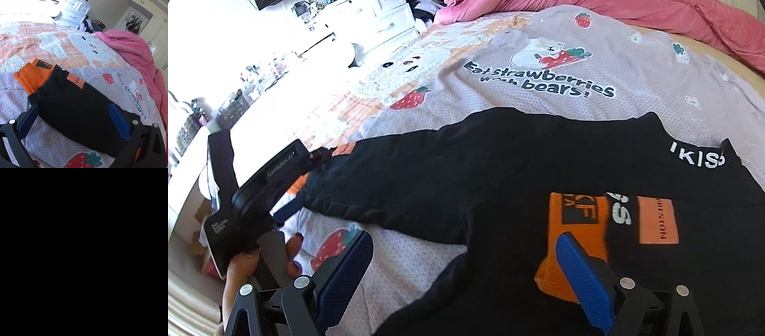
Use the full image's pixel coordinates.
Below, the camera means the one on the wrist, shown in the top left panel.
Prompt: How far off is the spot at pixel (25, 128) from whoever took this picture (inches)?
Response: 2.5in, roughly.

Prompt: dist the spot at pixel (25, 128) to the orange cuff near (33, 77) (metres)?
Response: Approximately 0.086m.

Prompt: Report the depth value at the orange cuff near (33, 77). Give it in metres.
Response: About 0.122m.

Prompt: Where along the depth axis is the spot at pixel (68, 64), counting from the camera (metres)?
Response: It's 0.229m away.

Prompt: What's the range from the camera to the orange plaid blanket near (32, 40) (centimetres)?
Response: The depth is 19.3cm.

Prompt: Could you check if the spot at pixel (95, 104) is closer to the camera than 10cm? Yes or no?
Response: no

